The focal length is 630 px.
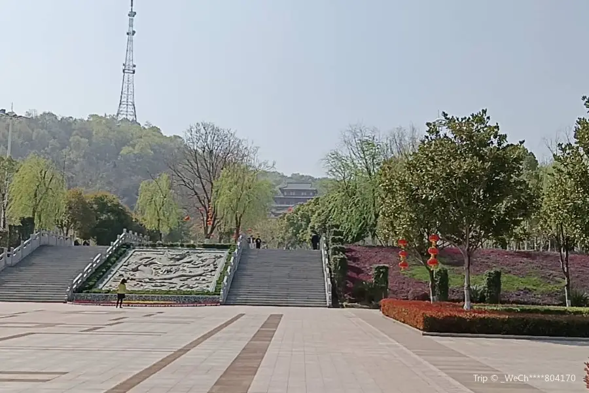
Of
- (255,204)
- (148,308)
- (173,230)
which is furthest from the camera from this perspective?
(173,230)

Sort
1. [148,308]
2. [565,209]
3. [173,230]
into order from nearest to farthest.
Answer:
1. [565,209]
2. [148,308]
3. [173,230]

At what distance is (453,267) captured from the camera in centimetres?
3381

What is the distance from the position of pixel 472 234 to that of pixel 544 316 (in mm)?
3308

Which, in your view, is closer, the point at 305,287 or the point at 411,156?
the point at 411,156

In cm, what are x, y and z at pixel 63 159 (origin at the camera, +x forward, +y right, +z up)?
(7994, -2945, 471)

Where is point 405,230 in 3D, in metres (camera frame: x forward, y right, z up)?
(19.75, 3.49, -1.08)

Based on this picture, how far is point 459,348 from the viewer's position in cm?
1286

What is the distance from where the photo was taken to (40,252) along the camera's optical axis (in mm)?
35469

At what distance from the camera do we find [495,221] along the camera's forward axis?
1789cm

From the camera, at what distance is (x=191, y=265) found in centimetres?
3356

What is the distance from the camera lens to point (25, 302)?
2778cm

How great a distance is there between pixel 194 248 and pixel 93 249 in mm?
5773

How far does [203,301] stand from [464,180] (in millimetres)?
14994

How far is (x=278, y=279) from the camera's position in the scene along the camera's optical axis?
31734 mm

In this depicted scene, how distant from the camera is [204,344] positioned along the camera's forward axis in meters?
12.8

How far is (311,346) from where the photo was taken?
41.8 ft

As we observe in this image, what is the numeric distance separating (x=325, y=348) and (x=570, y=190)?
8366mm

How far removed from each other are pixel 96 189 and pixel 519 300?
194 ft

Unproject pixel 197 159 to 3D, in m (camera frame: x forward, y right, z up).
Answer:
(51.47, -7.97, 3.03)

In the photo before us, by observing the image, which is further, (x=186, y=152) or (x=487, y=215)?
(x=186, y=152)

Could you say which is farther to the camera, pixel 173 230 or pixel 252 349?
pixel 173 230

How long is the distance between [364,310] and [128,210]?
3390 centimetres
